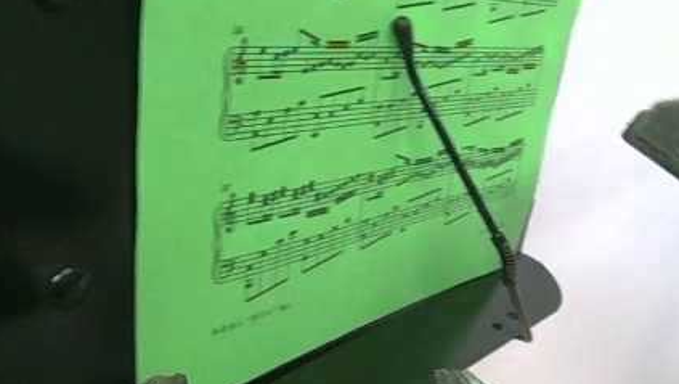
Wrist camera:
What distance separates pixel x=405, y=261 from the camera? 25.1 centimeters
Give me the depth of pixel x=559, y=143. 63.2 centimeters
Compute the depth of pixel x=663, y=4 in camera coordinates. 55.9 centimeters
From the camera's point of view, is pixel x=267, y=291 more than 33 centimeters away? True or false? false
